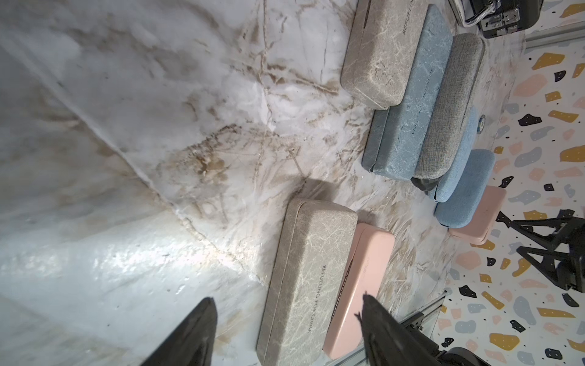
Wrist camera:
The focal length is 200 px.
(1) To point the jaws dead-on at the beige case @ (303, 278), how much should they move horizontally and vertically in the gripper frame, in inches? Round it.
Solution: Move the gripper 1in to the right and 2in down.
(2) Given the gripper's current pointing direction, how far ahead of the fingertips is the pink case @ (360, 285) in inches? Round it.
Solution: I'd say 4in.
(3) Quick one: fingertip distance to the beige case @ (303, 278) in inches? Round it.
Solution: My estimate: 3in.
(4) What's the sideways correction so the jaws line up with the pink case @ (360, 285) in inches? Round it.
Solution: Approximately 3in to the right.
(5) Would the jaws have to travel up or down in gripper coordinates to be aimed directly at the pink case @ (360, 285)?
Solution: In the gripper's own frame, the vertical direction toward the pink case @ (360, 285) is down.
